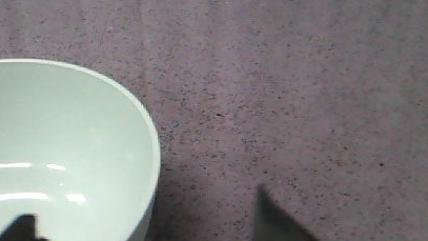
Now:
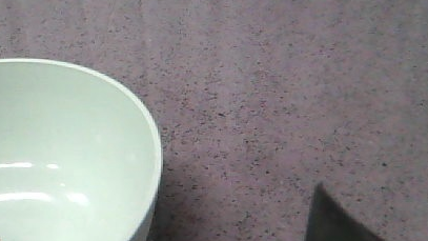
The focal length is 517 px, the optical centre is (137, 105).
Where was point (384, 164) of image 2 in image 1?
[381, 164]
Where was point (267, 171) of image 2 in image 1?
[265, 170]
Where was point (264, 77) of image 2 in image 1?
[262, 77]
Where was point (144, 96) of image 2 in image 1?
[143, 96]
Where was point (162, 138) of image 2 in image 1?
[161, 138]
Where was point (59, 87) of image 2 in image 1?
[58, 88]
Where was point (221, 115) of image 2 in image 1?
[219, 115]
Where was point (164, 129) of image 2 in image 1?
[163, 130]
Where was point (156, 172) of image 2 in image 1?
[154, 171]
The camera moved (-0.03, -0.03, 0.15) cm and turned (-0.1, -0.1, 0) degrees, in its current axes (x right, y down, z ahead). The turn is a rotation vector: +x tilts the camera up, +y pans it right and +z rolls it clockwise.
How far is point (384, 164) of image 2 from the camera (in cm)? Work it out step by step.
Same point in image 1: (381, 164)
Lens distortion: small
Corrected for the turn = (381, 164) rotated by (0.1, 0.1, 0) degrees = (382, 163)
Shift in x = 382 − 384 = -2 px, too small to triangulate
Depth ≈ 37.8 cm
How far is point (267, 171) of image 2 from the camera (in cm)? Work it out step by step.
Same point in image 1: (265, 170)
Lens distortion: small
Corrected for the turn = (265, 170) rotated by (0.1, 0.1, 0) degrees = (266, 169)
Shift in y = 169 − 171 = -2 px, too small to triangulate
Depth ≈ 37.9 cm
